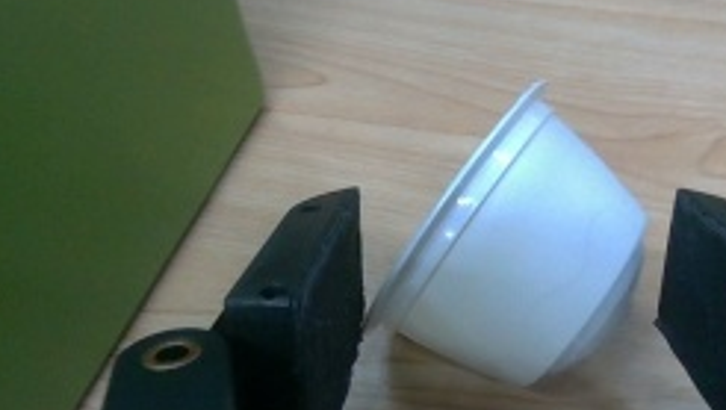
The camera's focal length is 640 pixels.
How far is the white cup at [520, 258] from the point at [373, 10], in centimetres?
12.7 cm.
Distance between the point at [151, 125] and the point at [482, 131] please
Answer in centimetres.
7.8 cm.
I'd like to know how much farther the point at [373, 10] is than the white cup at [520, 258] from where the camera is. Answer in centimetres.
10.4 cm.
